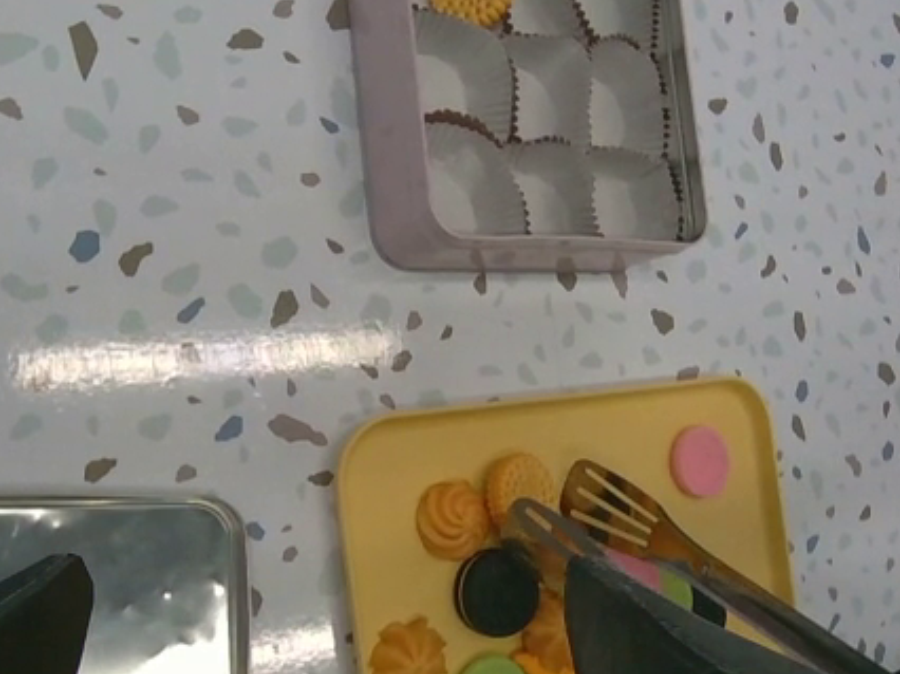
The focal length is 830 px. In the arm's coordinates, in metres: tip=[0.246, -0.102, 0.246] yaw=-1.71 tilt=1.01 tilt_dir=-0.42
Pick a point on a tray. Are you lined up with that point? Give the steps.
Tray: at (624, 427)
Spot straight below the gripper: (122, 538)
Error right in the picture ≈ 0.286 m
Error up in the picture ≈ 0.064 m
Picture right, in the arm's axes = (cos(yaw), sin(yaw)) = (cos(-1.71), sin(-1.71)) = (-0.139, -0.990)
Picture up, in the arm's axes = (-sin(yaw), cos(yaw)) = (0.990, -0.139)
Move = error right × picture right + error up × picture up = 0.286 × (-0.139, -0.990) + 0.064 × (0.990, -0.139) = (0.024, -0.292) m
Target = tip + move = (0.246, -0.102) + (0.024, -0.292) = (0.270, -0.394) m
Length of the move = √(0.024² + (-0.292)²) = 0.293 m
Lined up (within 0.02 m)? 0.293 ≥ 0.02, so no
